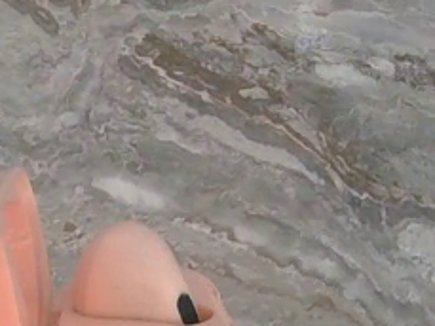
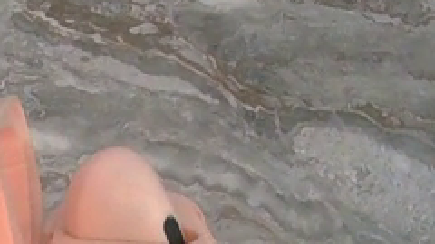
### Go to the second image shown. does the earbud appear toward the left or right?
left

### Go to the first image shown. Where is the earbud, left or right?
left

